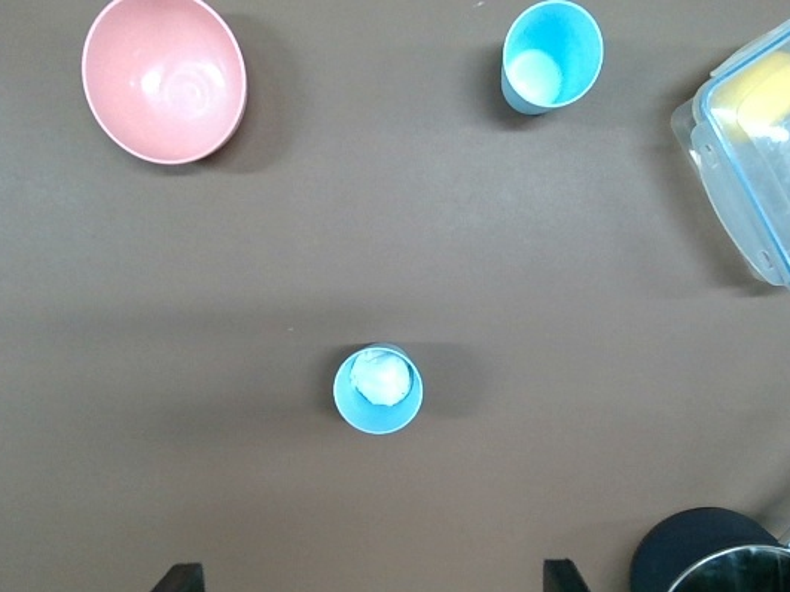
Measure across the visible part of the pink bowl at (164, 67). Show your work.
Real size: about 13.2 cm
Edges: (84, 81), (246, 81)
Size in pixels = 246 - 84 = 162 px
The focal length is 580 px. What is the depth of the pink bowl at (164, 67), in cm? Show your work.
Distance = focal length * real size / size in pixels = 580 * 13.2 / 162 = 47.3 cm
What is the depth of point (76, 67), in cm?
51.6
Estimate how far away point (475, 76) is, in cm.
51.3
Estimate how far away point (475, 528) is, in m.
0.607
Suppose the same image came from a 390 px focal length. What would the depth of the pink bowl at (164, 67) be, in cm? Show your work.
Distance = focal length * real size / size in pixels = 390 * 13.2 / 162 = 31.8 cm
